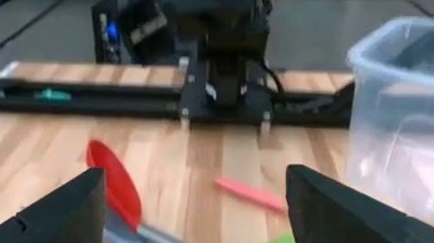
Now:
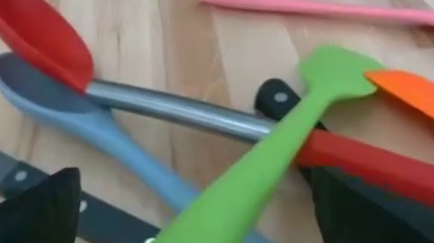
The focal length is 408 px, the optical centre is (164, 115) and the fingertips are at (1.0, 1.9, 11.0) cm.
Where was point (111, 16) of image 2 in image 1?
[156, 177]
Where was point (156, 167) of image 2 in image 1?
out of view
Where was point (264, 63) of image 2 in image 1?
[246, 237]
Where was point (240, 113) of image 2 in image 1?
out of view
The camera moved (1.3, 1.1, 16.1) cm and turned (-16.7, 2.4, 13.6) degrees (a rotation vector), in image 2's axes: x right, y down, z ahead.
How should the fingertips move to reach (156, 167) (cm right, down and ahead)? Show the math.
Same point in image 1: out of view, so can't triangulate
Depth ≈ 18.4 cm
Right of the camera = (x - centre x) · depth / focal length = (156 - 164) · 18.4 / 408 = -0.4 cm
Down from the camera = (y - centre y) · depth / focal length = (167 - 115) · 18.4 / 408 = 2.3 cm
From the fingertips = (right, down, depth) - fingertips = (-0.4, 2.3, 18.4) - (1.0, 1.9, 11.0) = (-1.4, 0.4, 7.4) cm
Is that point where the fingertips would close? no
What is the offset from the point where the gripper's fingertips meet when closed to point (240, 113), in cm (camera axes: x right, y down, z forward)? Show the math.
Same point in image 1: out of view, so can't triangulate
Depth ≈ 18.2 cm
Right of the camera = (x - centre x) · depth / focal length = (240 - 164) · 18.2 / 408 = 3.4 cm
Down from the camera = (y - centre y) · depth / focal length = (113 - 115) · 18.2 / 408 = -0.1 cm
From the fingertips = (right, down, depth) - fingertips = (3.4, -0.1, 18.2) - (1.0, 1.9, 11.0) = (2.4, -2.0, 7.2) cm
Is that point where the fingertips would close? no
